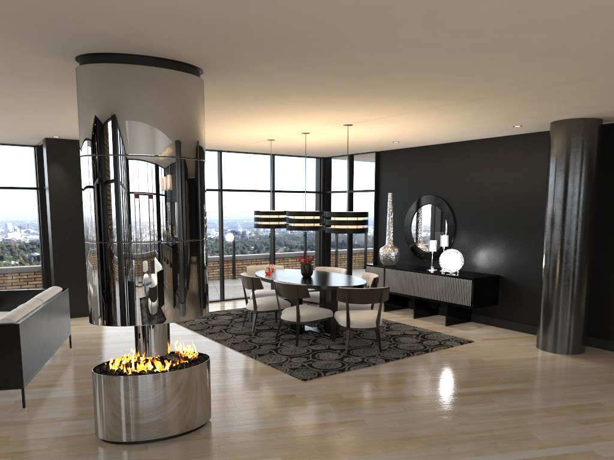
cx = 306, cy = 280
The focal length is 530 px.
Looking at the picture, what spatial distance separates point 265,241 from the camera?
33.6ft

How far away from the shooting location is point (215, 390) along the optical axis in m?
5.05

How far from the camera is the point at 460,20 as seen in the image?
2.87 meters

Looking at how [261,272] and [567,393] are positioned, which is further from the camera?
[261,272]

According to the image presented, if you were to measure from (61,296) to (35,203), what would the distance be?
146 inches

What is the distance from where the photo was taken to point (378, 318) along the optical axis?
6.28 m

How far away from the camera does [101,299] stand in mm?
3724

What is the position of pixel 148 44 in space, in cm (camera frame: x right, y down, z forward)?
(-99, -148, 331)

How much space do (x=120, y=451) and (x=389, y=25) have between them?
3.30 m

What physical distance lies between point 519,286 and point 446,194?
1.88 meters

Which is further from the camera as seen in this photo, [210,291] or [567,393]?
[210,291]

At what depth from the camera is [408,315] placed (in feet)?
28.0

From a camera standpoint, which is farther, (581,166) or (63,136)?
(63,136)

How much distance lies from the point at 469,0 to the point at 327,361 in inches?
161

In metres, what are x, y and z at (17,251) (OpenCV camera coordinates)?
(-4.85, -0.48, 8.88)

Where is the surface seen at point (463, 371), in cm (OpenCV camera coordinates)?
(167, 97, 564)

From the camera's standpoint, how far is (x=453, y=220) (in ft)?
27.0

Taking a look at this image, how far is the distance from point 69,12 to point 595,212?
577 cm

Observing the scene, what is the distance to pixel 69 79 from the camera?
424 cm

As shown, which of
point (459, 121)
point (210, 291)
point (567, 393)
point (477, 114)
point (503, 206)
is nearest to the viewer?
point (567, 393)

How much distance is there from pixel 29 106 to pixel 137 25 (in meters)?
3.09

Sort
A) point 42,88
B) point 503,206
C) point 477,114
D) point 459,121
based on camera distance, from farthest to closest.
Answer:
point 503,206 → point 459,121 → point 477,114 → point 42,88

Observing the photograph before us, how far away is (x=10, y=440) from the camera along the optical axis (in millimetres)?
3948
